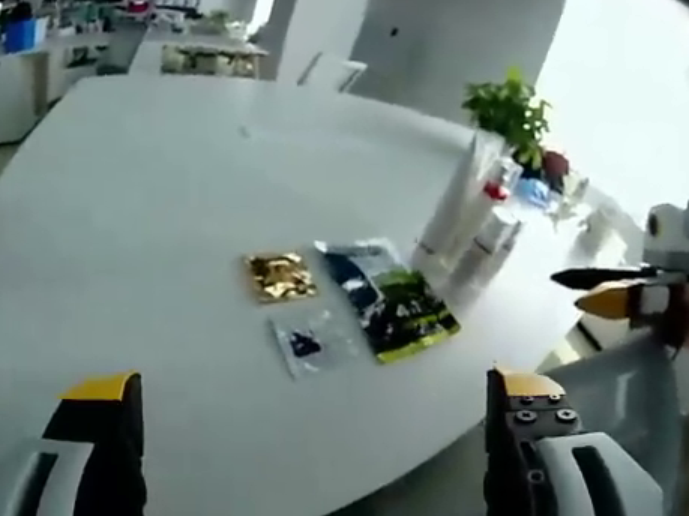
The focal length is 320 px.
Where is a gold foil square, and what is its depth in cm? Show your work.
Pixel: (281, 276)
Endpoints: (251, 280), (308, 271)
Span in pixels = √((308 - 251)² + (280 - 271)²) = 58 px
Physical span ≈ 6.0 cm
Depth = focal length × physical span / span in pixels = 320 × 6.0 / 58 = 33.1 cm
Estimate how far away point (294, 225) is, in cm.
38.9
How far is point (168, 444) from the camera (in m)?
0.162
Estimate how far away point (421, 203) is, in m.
0.546
